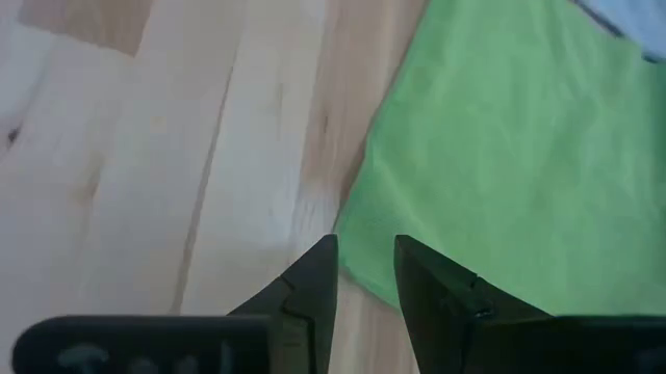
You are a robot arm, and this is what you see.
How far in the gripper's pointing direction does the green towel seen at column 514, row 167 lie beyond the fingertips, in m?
0.133m.

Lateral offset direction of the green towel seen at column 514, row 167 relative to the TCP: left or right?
Right.

